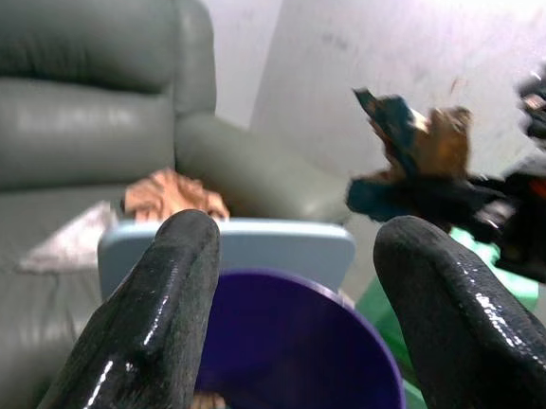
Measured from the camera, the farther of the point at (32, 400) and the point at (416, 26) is the point at (416, 26).
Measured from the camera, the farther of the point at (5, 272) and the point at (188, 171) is the point at (188, 171).
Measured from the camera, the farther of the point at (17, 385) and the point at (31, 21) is the point at (31, 21).
